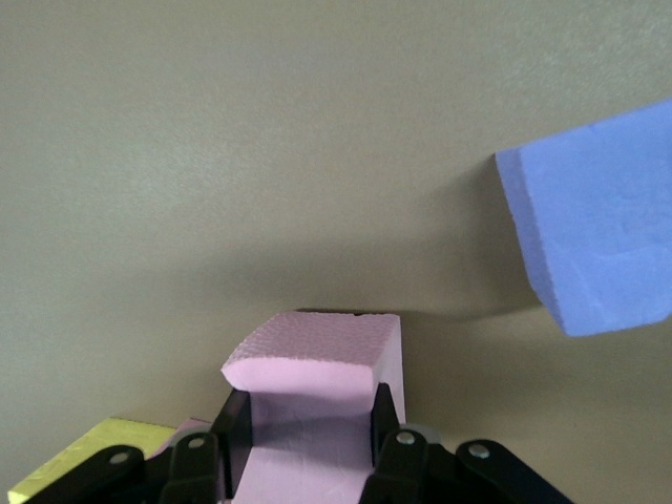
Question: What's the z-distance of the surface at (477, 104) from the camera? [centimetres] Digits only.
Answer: 16.7

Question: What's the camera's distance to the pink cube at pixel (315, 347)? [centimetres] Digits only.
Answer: 15.0

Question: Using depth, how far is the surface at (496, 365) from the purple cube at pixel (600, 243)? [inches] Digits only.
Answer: 3.6

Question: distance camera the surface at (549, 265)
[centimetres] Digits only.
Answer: 11.7

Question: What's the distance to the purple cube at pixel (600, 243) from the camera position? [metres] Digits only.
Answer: 0.112

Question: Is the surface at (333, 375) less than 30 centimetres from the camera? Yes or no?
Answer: yes

